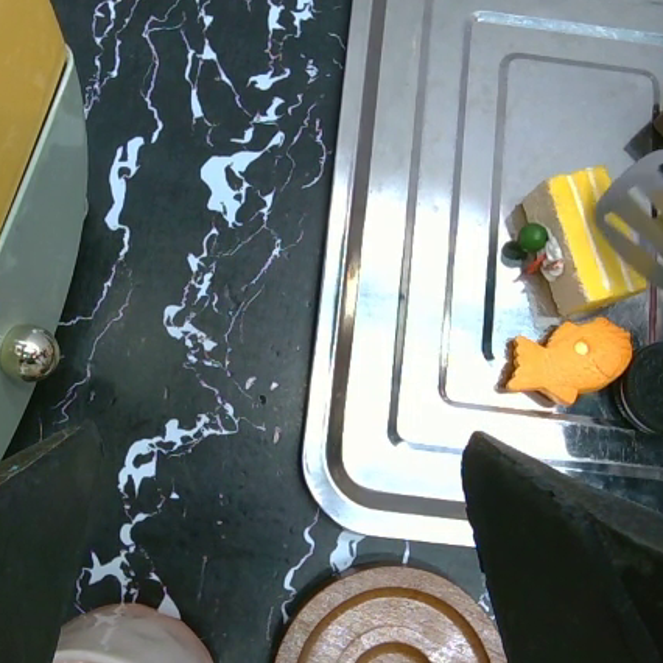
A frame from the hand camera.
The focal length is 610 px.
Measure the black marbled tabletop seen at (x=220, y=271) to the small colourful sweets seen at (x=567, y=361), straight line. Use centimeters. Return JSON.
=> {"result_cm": 17}
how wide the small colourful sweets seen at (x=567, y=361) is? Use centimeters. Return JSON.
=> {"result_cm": 4}
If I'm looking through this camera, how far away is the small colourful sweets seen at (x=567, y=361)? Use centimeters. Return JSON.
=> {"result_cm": 29}
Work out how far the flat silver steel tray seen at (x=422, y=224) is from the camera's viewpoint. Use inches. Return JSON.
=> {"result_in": 12}
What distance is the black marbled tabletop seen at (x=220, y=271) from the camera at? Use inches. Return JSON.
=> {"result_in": 12}
